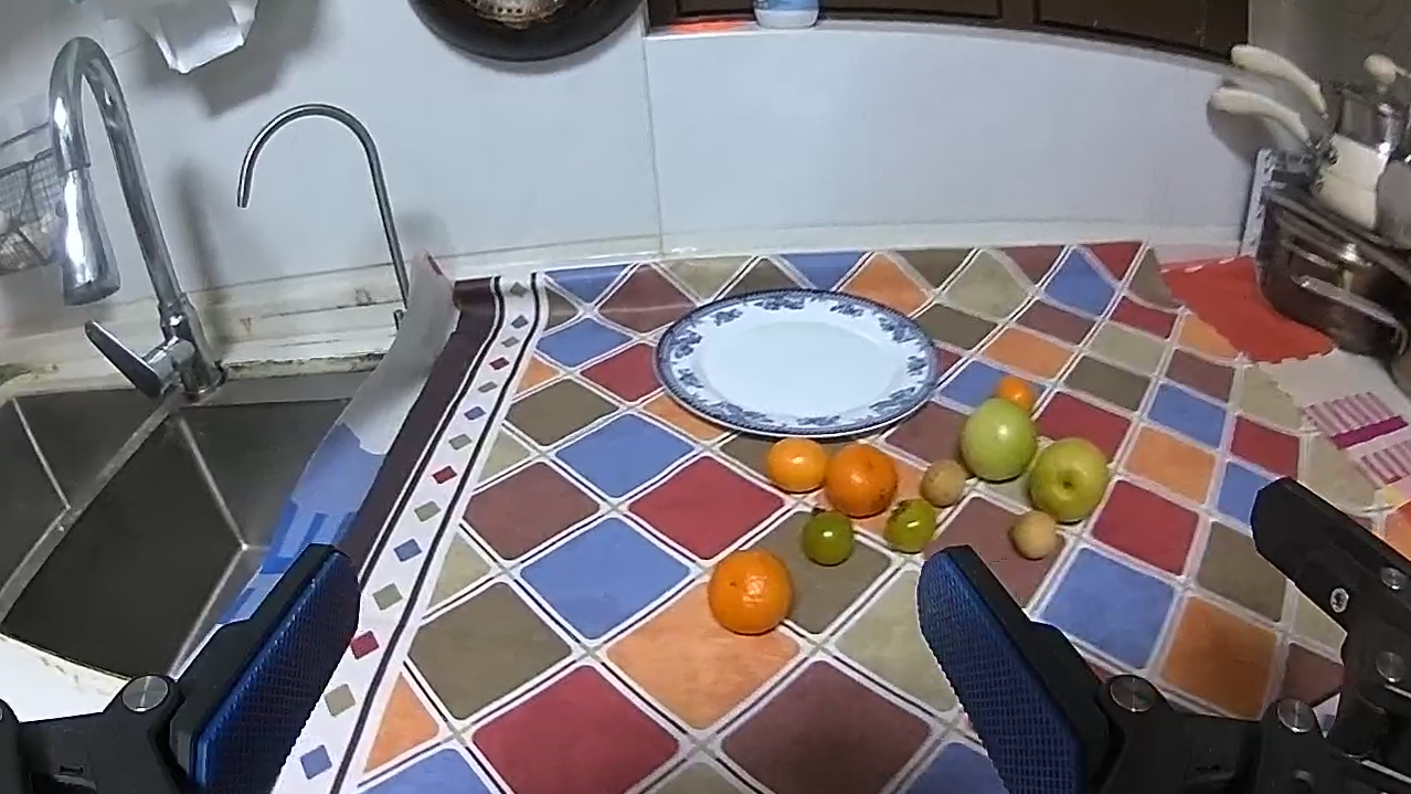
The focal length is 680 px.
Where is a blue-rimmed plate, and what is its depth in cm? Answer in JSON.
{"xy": [798, 362], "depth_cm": 52.0}
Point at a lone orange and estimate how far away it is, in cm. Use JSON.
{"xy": [749, 591], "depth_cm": 29.5}
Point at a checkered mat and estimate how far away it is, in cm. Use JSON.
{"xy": [647, 712], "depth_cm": 27.1}
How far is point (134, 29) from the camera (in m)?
0.515
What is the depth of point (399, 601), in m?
0.340
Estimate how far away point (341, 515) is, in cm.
41.6
